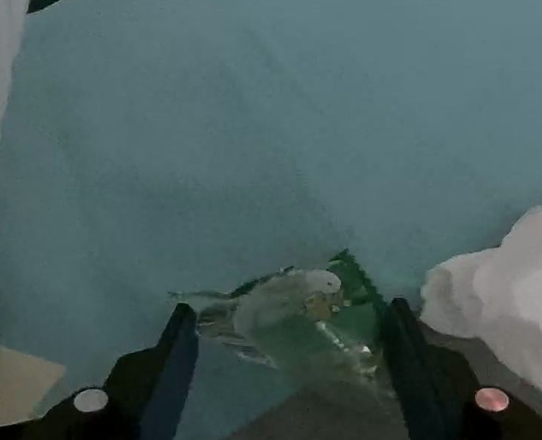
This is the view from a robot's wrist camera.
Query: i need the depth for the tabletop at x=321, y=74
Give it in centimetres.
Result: I'd say 18.6 centimetres.
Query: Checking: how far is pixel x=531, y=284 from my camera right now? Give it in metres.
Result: It's about 0.109 metres away.
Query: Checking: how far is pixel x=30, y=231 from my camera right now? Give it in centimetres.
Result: Roughly 15.1 centimetres from the viewpoint.
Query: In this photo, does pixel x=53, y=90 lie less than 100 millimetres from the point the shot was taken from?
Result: Nope.
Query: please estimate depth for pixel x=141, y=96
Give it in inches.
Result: I'd estimate 7.1 inches.
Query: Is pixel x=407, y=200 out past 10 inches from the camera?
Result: Nope.
